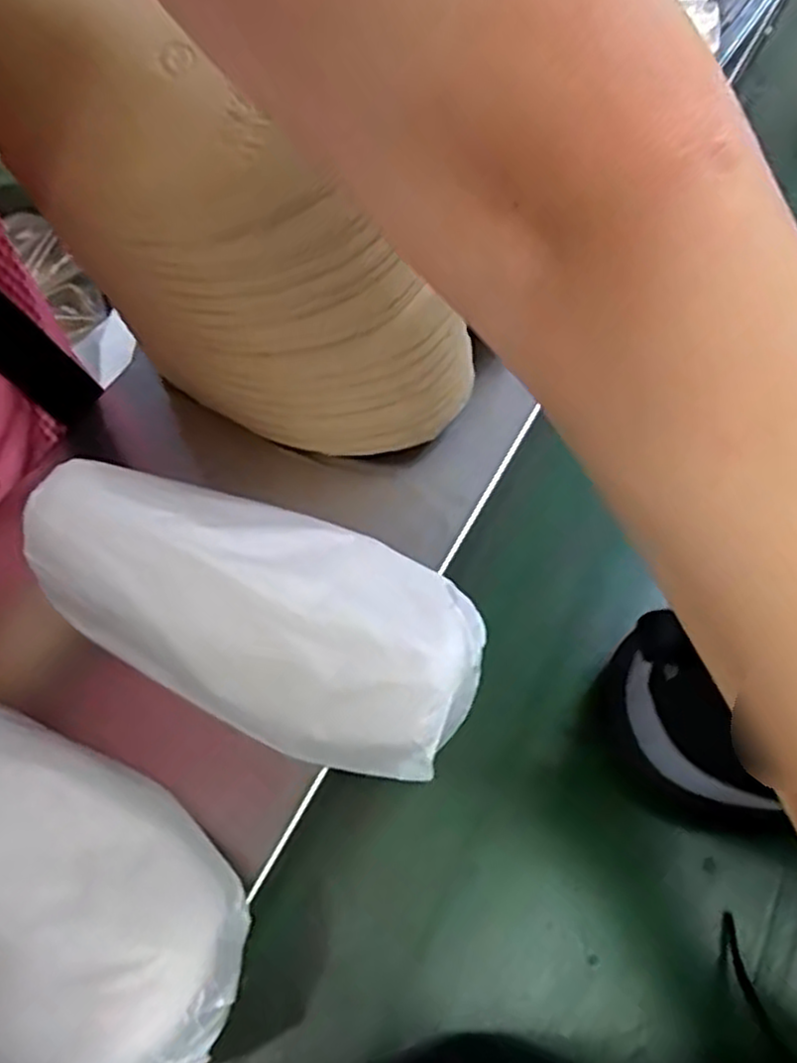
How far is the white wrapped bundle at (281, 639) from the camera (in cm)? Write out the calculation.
Endpoints: (25, 545), (475, 696)
Actual span ≈ 21.4 cm
Span in the image = √((475 − 25)² + (696 − 545)²) = 475 px
Focal length ≈ 740 px
Distance = focal length × actual span / span in the image = 740 × 21.4 / 475 = 33.3 cm
